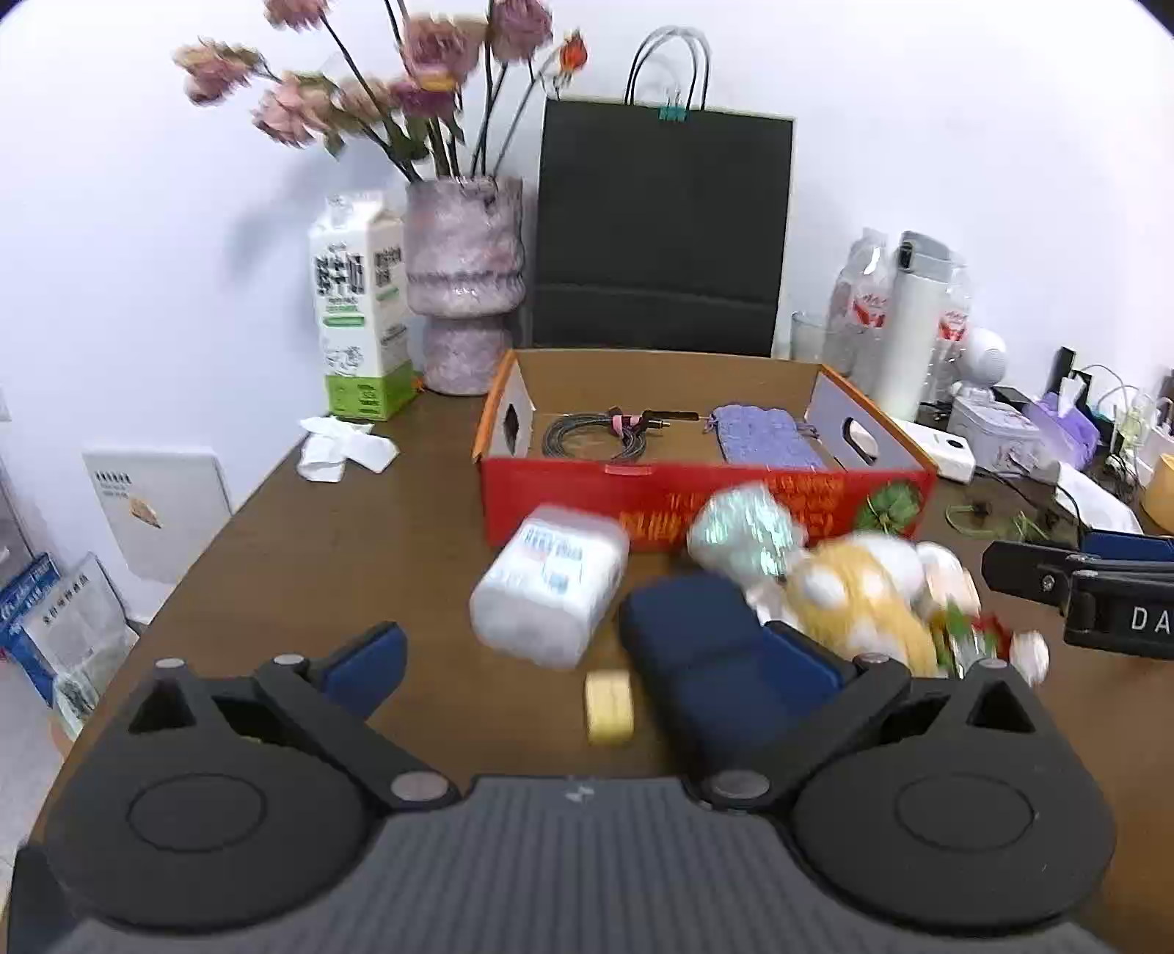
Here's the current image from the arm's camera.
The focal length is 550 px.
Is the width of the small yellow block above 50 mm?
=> nope
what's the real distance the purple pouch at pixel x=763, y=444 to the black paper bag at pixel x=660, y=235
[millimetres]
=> approx. 227 mm
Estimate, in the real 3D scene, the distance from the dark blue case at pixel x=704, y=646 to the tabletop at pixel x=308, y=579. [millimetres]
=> approx. 252 mm
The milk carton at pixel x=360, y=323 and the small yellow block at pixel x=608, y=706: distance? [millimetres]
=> approx. 415 mm
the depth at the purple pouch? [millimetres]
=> approx. 492 mm
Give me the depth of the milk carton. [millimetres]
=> approx. 476 mm
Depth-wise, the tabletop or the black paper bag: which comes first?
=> the tabletop
